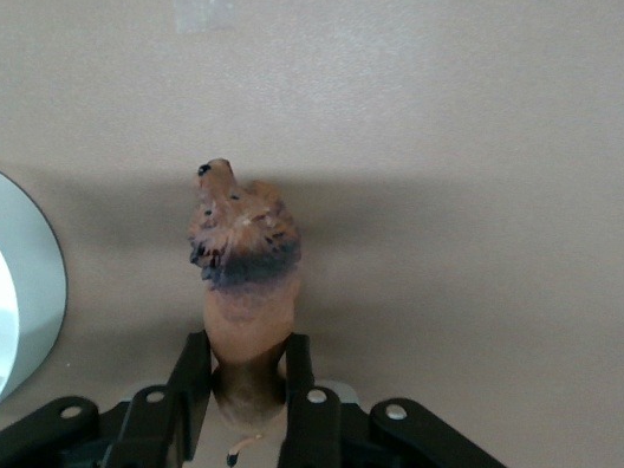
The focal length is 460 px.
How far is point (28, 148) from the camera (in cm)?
19.3
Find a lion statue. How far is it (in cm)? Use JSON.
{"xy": [242, 280], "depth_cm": 12.7}
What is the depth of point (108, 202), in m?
0.196
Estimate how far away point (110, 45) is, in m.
0.187
